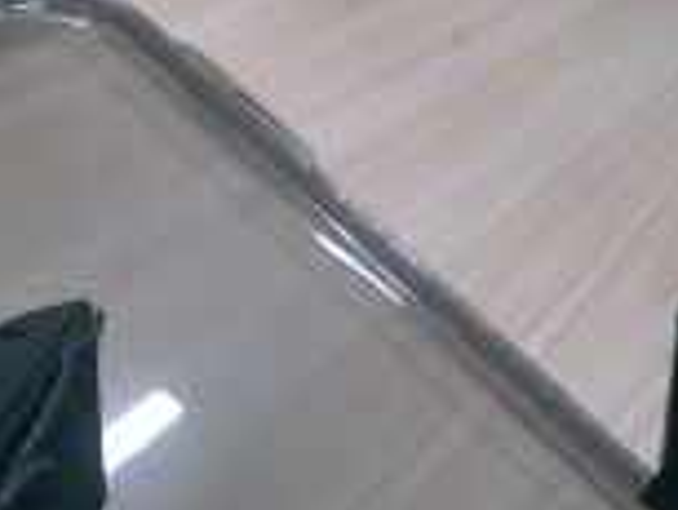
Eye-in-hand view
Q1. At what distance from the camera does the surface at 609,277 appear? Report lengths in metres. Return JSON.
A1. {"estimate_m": 0.213}

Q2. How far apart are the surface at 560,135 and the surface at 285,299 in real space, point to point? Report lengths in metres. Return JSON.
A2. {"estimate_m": 0.095}

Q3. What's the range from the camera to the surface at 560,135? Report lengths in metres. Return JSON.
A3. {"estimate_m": 0.238}

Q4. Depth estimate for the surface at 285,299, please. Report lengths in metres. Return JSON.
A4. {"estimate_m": 0.179}

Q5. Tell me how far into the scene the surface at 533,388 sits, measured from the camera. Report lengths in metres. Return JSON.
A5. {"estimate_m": 0.184}

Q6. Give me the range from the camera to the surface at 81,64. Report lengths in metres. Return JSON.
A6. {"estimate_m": 0.199}

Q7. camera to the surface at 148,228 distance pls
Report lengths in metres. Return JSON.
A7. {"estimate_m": 0.179}

